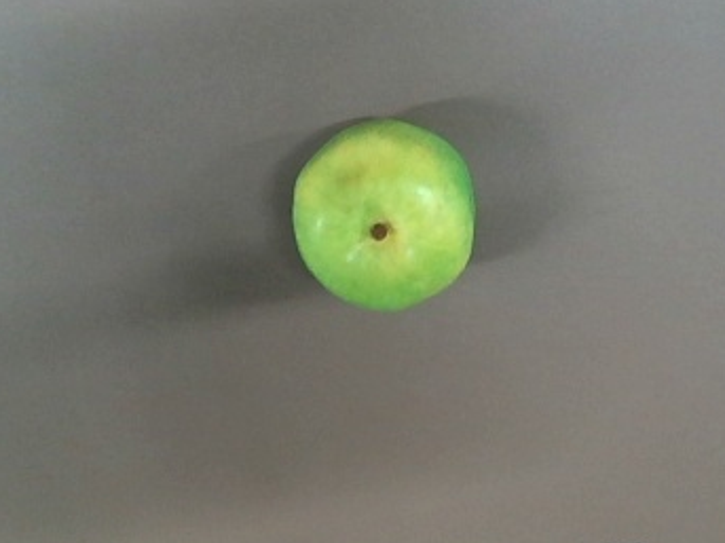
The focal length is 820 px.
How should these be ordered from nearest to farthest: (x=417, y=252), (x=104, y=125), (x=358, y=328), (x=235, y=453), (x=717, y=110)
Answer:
(x=417, y=252) → (x=717, y=110) → (x=104, y=125) → (x=358, y=328) → (x=235, y=453)

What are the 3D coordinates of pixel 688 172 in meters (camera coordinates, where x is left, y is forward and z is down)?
(-0.155, 0.380, -0.047)

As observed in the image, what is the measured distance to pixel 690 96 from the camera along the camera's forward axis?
0.366 m

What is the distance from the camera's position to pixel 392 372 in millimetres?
436

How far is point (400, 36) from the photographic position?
1.207 feet

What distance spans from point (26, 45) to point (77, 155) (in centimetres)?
5.4

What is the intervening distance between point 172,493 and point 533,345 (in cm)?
22.5

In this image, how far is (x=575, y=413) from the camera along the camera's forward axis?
43.7cm

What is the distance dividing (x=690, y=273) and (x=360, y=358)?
174 millimetres

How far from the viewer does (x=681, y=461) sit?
0.444m

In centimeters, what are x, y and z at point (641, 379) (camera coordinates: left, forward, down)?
(-14.8, 42.6, 5.7)

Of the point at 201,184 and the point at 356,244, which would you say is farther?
the point at 201,184

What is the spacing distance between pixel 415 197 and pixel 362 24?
0.091m

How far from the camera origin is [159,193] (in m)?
0.408

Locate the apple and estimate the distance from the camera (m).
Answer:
[383, 212], 0.334 m

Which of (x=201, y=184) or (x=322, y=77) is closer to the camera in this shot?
(x=322, y=77)

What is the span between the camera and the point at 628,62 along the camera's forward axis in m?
0.363

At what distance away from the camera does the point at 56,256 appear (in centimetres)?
42.6
